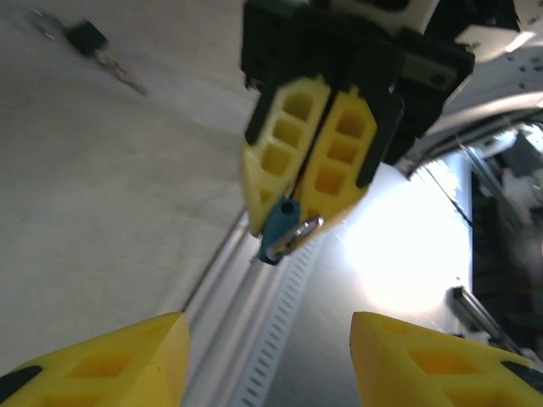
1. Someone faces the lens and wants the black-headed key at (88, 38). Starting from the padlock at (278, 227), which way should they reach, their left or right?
right
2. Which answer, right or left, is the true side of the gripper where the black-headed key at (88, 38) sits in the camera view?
left
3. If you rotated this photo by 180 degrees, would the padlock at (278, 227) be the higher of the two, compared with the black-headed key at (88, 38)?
yes
